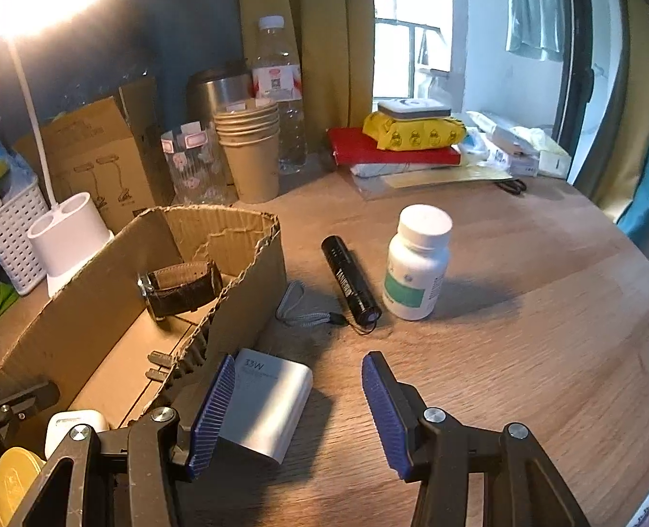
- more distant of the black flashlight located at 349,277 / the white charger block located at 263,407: the black flashlight
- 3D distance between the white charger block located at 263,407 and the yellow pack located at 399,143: 34 cm
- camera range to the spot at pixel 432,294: 20 cm
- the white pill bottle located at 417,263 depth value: 18 cm
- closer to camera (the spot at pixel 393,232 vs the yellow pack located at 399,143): the spot at pixel 393,232
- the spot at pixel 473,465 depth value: 6 cm
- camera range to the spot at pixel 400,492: 12 cm
